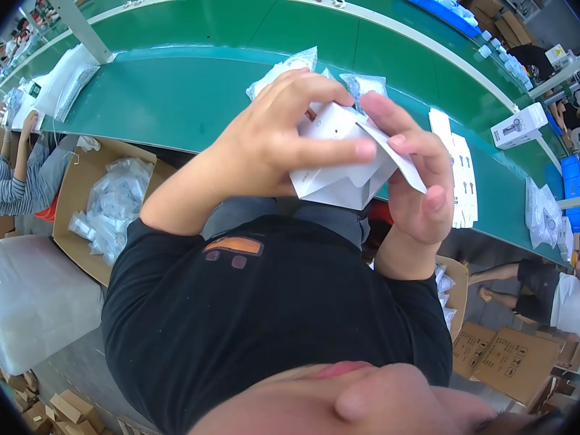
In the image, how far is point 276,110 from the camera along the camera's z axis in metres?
0.139

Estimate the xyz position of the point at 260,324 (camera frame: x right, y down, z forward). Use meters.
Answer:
(-0.027, 0.097, 0.185)

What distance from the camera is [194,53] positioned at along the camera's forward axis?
423 mm

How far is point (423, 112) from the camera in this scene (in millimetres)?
453

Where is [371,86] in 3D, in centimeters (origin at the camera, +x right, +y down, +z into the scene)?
(16.6, -26.5, 37.3)

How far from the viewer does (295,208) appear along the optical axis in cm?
60.6

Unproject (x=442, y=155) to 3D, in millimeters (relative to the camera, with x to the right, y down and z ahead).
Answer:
(110, -44, 129)

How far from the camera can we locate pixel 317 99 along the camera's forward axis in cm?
13.4

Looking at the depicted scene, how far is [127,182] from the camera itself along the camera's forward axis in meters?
0.882

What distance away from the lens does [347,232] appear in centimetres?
58.0

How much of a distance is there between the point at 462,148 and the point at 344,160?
0.558 meters

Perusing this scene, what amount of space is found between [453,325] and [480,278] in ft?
1.220

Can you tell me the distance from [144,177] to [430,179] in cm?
116.9

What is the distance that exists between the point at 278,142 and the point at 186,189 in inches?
4.53

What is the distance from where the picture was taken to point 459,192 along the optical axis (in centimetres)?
43.0

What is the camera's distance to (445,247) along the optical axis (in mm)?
1148

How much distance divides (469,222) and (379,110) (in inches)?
19.54

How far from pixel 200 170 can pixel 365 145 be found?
15.7 centimetres
